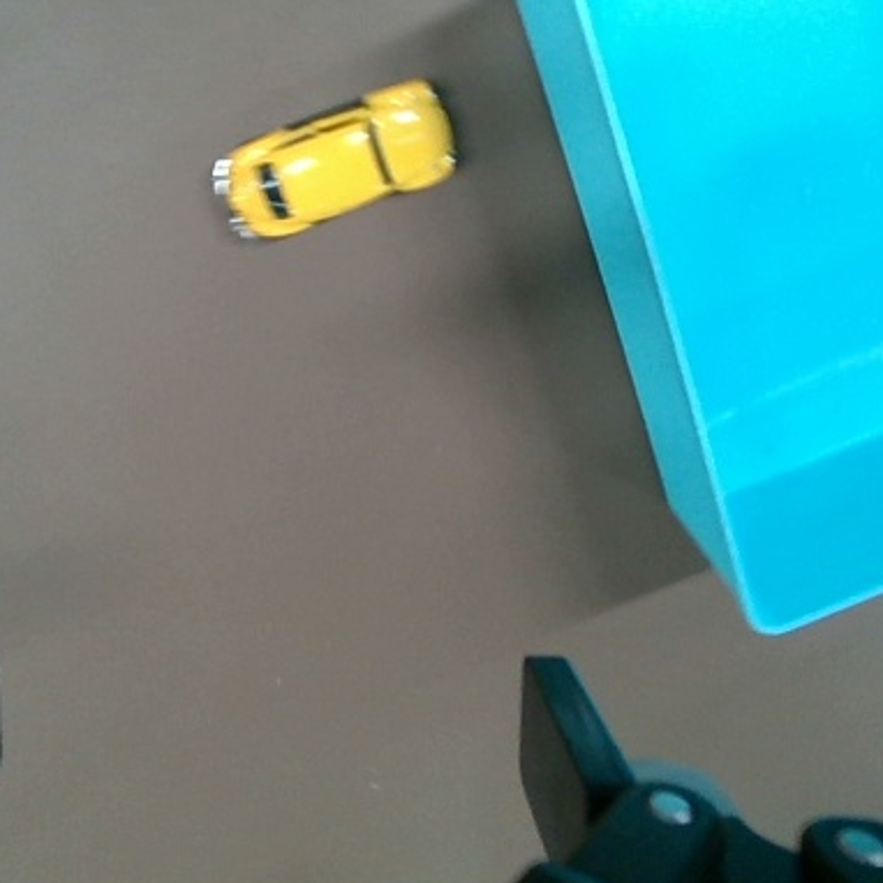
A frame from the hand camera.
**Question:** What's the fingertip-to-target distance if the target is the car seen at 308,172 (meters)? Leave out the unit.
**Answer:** 0.286

